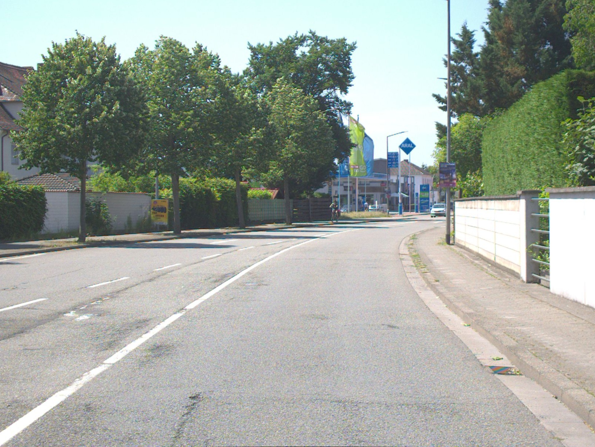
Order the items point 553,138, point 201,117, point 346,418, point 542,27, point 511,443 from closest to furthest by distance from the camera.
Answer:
1. point 511,443
2. point 346,418
3. point 553,138
4. point 201,117
5. point 542,27

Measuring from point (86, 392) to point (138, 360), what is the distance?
214 centimetres

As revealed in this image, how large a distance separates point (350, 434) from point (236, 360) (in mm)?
4016

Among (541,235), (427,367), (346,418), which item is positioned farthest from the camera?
(541,235)

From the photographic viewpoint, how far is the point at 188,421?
8.86 meters

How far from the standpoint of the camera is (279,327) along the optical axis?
15408 mm

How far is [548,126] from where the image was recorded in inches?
1007

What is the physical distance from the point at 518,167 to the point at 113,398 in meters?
23.6

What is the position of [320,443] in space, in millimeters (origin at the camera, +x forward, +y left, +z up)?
(8079, -145, -1380)

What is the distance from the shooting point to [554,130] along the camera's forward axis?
81.6 ft

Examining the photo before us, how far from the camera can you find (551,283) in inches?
865

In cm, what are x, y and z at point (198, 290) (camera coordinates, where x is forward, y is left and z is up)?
(2173, 169, -113)

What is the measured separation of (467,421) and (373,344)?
4.63 meters

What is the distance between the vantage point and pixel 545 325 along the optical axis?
1521 centimetres

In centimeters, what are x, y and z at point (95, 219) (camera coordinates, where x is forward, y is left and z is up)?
(4532, 718, 14)

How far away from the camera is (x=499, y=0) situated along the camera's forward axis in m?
75.5

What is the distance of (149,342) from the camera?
13799mm

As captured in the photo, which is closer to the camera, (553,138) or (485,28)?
(553,138)

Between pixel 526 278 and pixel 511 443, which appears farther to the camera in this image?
pixel 526 278

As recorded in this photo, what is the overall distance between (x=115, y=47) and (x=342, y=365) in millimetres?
33594

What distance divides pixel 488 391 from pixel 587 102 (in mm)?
13263

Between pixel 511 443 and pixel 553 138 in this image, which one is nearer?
pixel 511 443

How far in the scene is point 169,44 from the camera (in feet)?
184
